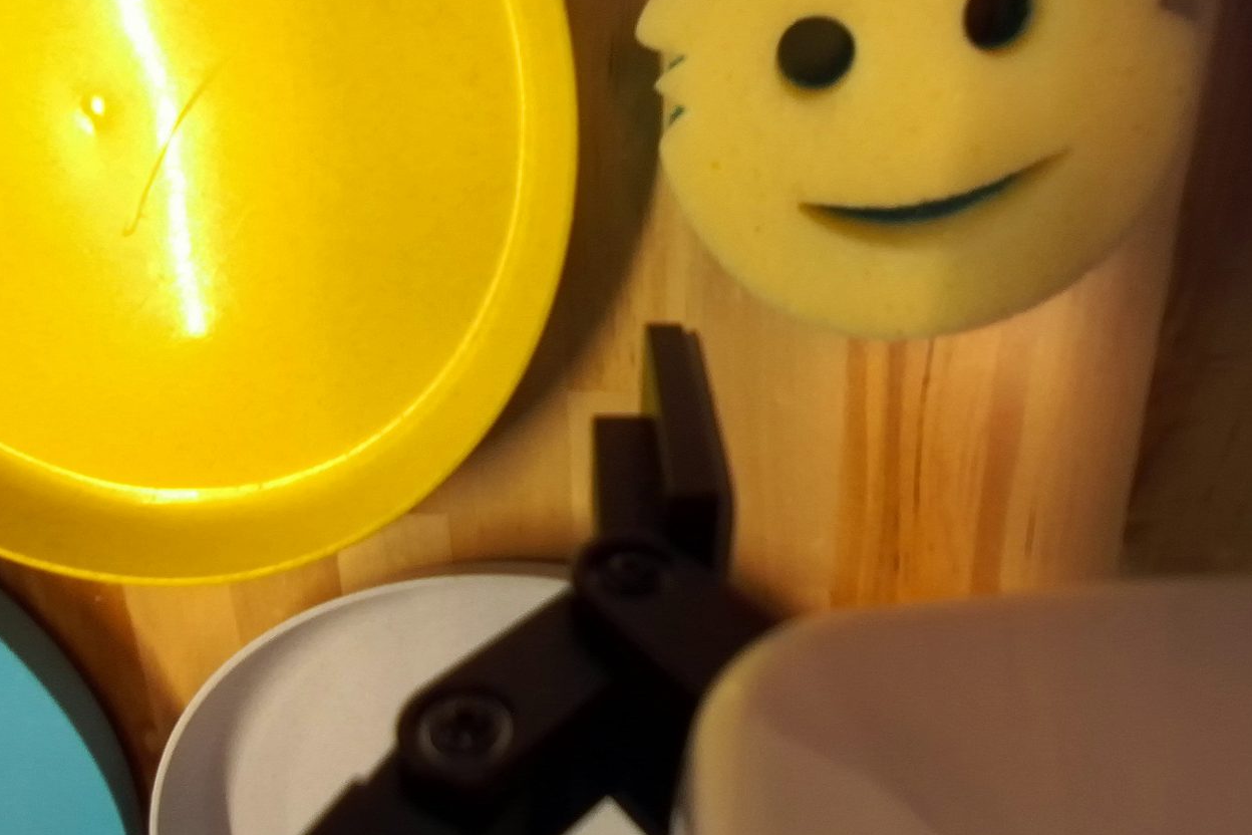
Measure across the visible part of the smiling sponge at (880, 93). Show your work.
Actual size ≈ 9.6 cm
Edge pixels: (662, 93), (1194, 93)
Size in the image = 1194 - 662 = 532 px
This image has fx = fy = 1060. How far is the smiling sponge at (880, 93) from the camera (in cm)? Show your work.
Depth = focal length · actual size / size in the image = 1060 · 9.6 / 532 = 19.1 cm
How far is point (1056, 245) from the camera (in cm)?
20.6
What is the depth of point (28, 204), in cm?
27.8
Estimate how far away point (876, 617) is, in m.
0.08
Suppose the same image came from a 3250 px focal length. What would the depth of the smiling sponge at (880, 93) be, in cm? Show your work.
Depth = focal length · actual size / size in the image = 3250 · 9.6 / 532 = 58.6 cm
